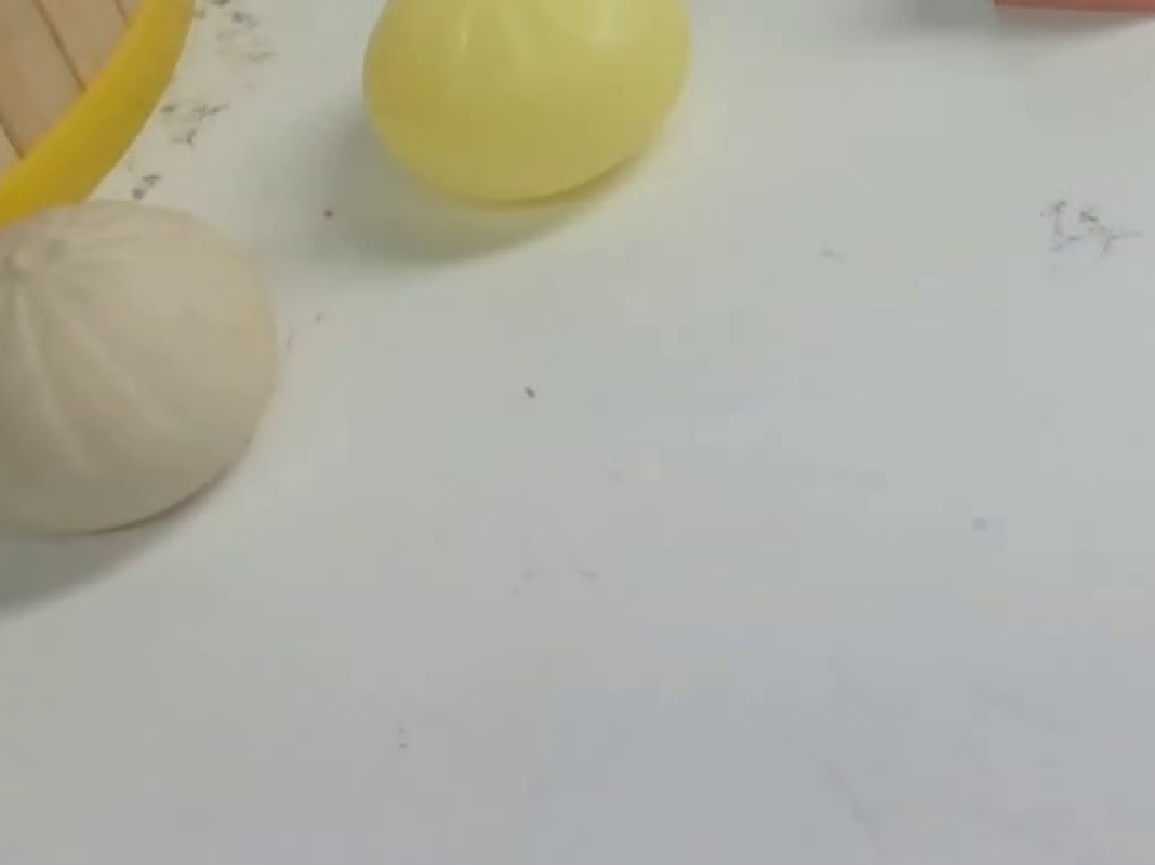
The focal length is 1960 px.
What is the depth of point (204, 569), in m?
0.282
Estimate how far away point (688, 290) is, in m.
0.307
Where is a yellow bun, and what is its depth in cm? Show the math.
Position in the image: (533, 33)
Opposite edges: (371, 114), (685, 10)
Span in the image = sqrt((685 - 371)^2 + (114 - 10)^2) = 331 px
Real span ≈ 5.3 cm
Distance from the camera = focal length * real span / span in the image = 1960 * 5.3 / 331 = 31.4 cm
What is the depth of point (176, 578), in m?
0.282
